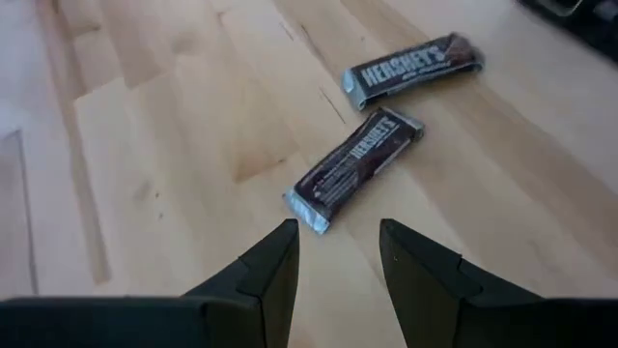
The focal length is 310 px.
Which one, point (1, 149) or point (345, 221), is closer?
point (345, 221)

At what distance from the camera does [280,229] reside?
0.314ft

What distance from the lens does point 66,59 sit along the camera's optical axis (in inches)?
10.52

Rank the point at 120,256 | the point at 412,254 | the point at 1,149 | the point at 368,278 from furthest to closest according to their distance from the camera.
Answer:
the point at 1,149 → the point at 120,256 → the point at 368,278 → the point at 412,254

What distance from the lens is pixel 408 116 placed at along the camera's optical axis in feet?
0.623

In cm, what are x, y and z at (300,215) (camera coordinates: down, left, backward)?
(2.1, 0.6, -17.5)

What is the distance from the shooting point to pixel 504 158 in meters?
0.172

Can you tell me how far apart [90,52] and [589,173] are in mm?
366

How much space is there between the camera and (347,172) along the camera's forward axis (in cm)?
17.2

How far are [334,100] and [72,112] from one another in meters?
0.203

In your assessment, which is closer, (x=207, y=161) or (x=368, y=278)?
(x=368, y=278)

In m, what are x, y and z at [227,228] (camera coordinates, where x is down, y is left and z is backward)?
(0.030, 0.049, -0.181)

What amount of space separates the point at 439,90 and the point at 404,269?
0.486 feet

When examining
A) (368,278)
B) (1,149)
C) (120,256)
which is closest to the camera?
(368,278)

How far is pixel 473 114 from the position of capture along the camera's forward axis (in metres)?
0.185

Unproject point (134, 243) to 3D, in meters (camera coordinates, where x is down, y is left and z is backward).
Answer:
(0.040, 0.106, -0.186)

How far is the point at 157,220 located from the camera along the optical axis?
0.623ft

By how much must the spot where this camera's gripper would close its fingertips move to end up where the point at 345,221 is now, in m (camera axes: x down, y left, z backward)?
(0.005, -0.008, -0.062)

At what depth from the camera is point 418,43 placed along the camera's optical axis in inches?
8.42

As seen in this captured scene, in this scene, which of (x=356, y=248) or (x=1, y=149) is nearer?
(x=356, y=248)

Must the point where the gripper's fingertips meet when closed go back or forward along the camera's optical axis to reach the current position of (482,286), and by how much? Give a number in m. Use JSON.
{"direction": "back", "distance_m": 0.048}

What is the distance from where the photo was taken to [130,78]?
0.245m

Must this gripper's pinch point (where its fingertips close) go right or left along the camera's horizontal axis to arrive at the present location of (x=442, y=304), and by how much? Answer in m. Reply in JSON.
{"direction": "right", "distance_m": 0.017}

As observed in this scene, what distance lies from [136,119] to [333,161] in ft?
0.498

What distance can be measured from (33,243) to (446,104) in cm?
27.4

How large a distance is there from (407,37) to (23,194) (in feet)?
0.944

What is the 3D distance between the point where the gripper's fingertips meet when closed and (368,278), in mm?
61
